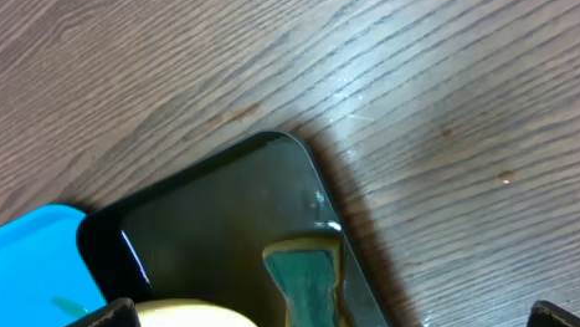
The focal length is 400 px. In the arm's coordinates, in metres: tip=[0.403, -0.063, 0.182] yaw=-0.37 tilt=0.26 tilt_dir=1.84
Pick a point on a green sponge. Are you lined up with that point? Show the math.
Green sponge: at (307, 300)
Going straight down, the gripper lands at: (375, 166)
Error right in the picture: about -0.041 m
Error up in the picture: about -0.087 m
Picture right, in the arm's axes = (cos(yaw), sin(yaw)) = (cos(-0.37), sin(-0.37)) = (0.932, -0.362)
Picture up, in the arm's axes = (-sin(yaw), cos(yaw)) = (0.362, 0.932)
Move = error right * picture right + error up * picture up = -0.041 * (0.932, -0.362) + (-0.087) * (0.362, 0.932) = (-0.070, -0.066) m
Goal = tip + move = (0.403, -0.063) + (-0.070, -0.066) = (0.333, -0.129) m
Length of the move = sqrt((-0.070)^2 + (-0.066)^2) = 0.096 m
Lined up (within 0.02 m)? 0.096 >= 0.02, so no
